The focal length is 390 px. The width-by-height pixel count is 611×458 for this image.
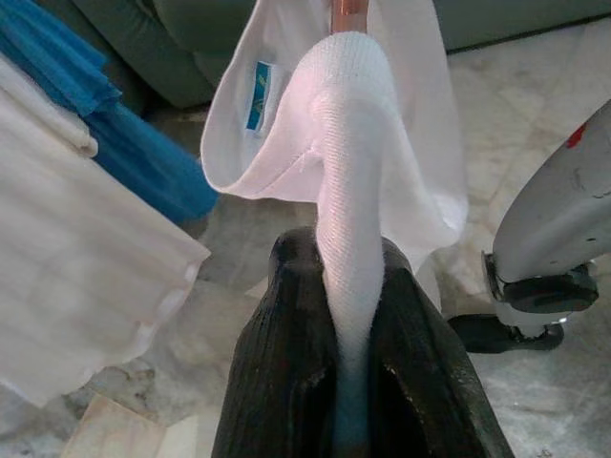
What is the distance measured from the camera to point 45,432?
83.0 centimetres

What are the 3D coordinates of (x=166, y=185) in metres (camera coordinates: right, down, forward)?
(-0.308, -0.092, 0.836)

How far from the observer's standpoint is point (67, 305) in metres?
0.678

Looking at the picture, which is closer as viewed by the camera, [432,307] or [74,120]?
[432,307]

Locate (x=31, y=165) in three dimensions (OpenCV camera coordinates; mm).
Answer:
(-415, -94, 572)

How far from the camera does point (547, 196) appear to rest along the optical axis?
0.993ft

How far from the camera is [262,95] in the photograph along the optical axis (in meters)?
0.201

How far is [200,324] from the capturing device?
854mm

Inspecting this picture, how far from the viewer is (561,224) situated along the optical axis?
29.4cm

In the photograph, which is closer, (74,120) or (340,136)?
(340,136)

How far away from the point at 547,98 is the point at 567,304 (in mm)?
746

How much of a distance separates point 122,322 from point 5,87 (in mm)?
471

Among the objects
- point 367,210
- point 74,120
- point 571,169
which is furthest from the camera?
point 74,120

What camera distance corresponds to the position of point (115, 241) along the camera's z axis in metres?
0.724

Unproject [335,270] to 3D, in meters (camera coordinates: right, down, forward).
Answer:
(0.005, 0.007, 0.065)

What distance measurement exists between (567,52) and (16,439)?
5.254ft

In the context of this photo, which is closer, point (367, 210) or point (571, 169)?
point (367, 210)

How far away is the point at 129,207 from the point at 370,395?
2.481 feet

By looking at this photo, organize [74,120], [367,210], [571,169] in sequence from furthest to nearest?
[74,120] → [571,169] → [367,210]

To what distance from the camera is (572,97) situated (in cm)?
91.0

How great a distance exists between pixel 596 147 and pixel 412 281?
25.8 centimetres

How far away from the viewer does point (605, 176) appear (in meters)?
0.247

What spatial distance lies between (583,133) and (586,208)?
0.053 meters
